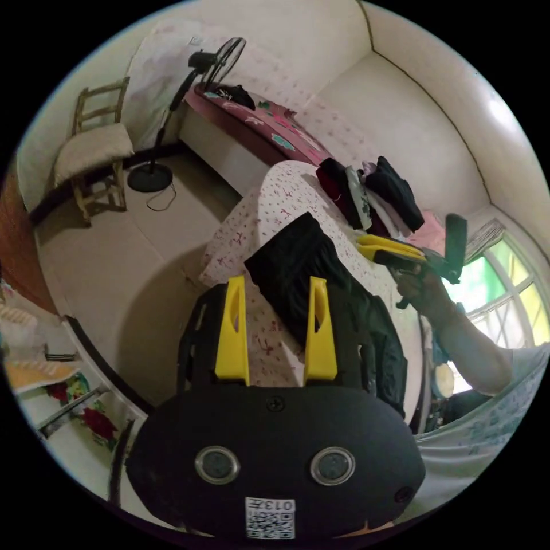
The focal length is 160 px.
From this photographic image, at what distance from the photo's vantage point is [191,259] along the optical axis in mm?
1048

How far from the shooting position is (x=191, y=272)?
1.018 m

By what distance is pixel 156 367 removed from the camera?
2.166ft

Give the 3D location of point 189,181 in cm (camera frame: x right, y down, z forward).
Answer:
(-87.2, -96.1, 128.4)

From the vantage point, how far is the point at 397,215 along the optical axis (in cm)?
55.2

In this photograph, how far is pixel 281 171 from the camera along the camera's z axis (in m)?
0.489

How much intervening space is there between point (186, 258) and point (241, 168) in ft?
2.715

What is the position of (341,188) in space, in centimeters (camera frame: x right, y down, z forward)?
(26.2, -37.6, 57.5)

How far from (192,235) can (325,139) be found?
2.499 metres

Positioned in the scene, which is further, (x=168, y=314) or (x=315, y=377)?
(x=168, y=314)

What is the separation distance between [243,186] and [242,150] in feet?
0.983

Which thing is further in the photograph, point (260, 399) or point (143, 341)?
point (143, 341)

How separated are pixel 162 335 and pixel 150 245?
61.5 centimetres

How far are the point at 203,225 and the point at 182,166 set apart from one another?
87.2 cm

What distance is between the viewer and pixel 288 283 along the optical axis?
0.817 ft

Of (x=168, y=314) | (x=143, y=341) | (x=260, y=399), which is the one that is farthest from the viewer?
(x=168, y=314)

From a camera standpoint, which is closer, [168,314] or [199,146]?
[168,314]

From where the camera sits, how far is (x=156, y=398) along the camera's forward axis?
0.578 metres

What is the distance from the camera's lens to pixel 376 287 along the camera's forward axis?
0.583 metres

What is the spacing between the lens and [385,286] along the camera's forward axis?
2.173ft

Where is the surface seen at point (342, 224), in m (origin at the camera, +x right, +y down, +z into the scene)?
(0.260, -0.221, 0.604)

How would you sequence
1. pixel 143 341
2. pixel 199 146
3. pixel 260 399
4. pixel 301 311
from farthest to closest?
pixel 199 146
pixel 143 341
pixel 301 311
pixel 260 399

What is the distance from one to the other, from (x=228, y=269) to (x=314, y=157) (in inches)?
54.54
